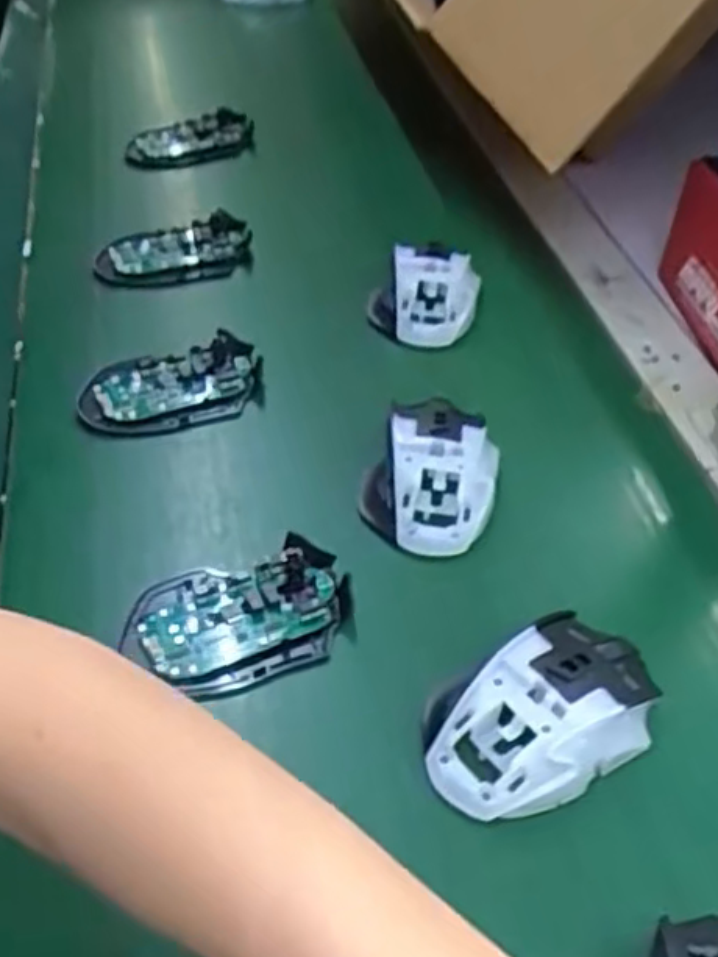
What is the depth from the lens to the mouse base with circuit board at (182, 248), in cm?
71.2
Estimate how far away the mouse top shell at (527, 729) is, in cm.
40.2
